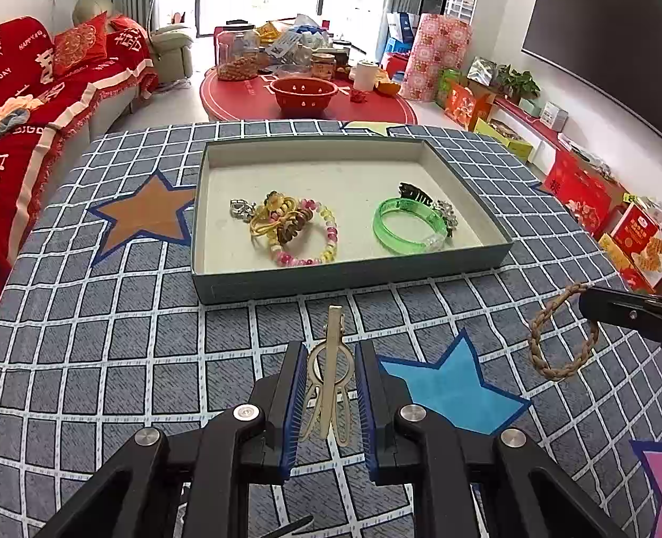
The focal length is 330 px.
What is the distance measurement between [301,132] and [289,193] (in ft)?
0.562

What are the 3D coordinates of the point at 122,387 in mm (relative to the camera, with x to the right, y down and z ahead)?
(-145, 82, 183)

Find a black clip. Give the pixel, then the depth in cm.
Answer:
(416, 195), 33.9 cm

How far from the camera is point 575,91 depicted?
144.7 centimetres

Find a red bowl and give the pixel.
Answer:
(304,92)

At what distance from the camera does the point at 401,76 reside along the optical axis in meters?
2.350

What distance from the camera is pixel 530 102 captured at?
5.739ft

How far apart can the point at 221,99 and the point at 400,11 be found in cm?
283.4

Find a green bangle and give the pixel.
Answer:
(408, 225)

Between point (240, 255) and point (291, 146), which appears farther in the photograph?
point (291, 146)

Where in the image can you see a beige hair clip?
[329, 370]

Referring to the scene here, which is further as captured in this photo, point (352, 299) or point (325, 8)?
point (325, 8)

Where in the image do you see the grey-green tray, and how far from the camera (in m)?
(355, 275), 0.253 m

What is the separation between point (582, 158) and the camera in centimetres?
134.0

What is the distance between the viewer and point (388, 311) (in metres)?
0.253

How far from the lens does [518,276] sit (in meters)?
0.301

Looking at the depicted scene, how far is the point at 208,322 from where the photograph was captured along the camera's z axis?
0.752 feet

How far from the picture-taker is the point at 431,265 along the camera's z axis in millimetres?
269

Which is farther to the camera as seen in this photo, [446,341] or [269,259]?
[269,259]

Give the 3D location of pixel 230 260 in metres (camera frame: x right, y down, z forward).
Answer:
(-0.085, -0.007, 0.269)

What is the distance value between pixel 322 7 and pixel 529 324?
490.5 cm

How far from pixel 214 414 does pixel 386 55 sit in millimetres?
3004
